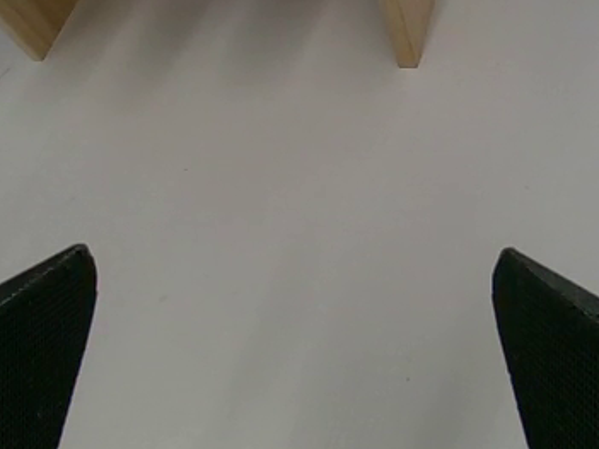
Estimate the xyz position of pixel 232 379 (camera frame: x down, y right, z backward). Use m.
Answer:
(0.098, -0.042, -0.430)

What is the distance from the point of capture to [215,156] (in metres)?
0.520

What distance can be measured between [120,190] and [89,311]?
1.326ft

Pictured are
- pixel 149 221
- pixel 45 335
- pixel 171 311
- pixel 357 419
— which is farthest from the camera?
pixel 149 221

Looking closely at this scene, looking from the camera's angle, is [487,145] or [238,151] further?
[238,151]

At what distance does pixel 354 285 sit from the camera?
0.432m

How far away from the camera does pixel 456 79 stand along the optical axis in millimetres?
479

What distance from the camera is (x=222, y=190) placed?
0.503 meters

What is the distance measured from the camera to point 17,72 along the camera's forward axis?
659 mm

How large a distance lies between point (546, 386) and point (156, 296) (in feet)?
1.273

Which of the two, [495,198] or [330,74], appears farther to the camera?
[330,74]

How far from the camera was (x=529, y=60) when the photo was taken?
1.531 ft

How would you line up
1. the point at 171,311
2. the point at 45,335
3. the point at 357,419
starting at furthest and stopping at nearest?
the point at 171,311
the point at 357,419
the point at 45,335

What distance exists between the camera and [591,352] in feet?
0.331

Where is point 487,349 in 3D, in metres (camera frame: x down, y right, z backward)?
(0.071, 0.108, -0.387)

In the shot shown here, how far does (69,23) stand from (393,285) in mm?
454

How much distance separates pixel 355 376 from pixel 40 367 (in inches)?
11.88

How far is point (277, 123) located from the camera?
0.515m

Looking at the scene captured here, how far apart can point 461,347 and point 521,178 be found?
11.7 cm

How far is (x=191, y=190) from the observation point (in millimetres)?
512

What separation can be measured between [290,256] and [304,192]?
0.050 meters

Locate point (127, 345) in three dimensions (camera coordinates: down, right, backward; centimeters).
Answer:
(8.3, -11.9, -46.8)

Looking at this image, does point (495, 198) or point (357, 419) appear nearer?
point (357, 419)
